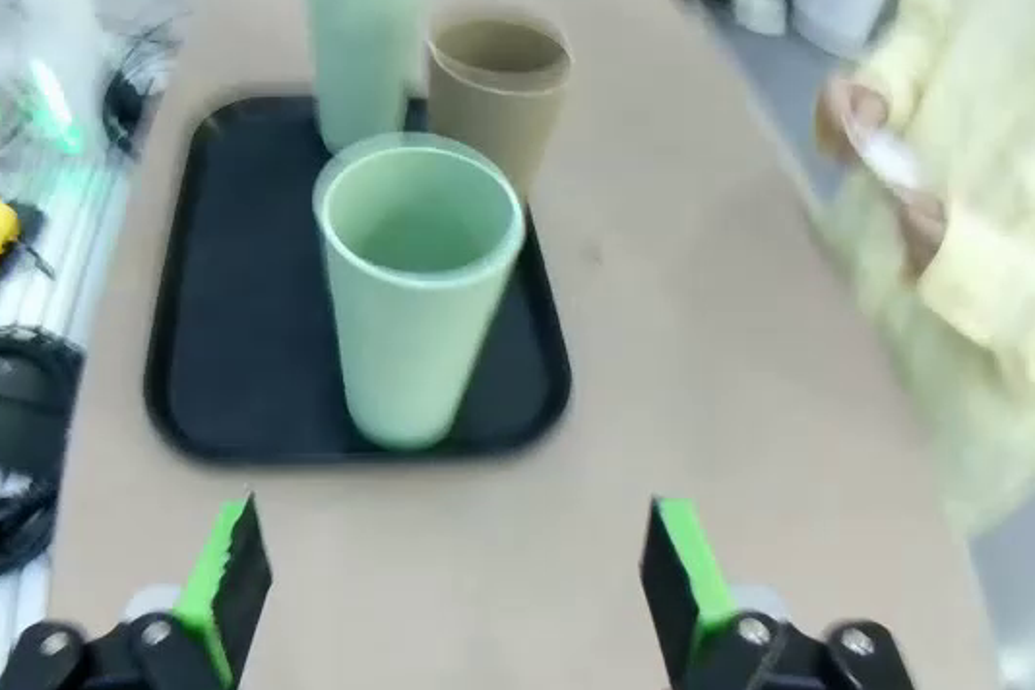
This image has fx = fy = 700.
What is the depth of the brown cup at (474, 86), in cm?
39.9
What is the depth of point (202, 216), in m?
0.50
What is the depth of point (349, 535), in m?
0.37
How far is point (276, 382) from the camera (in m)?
0.42
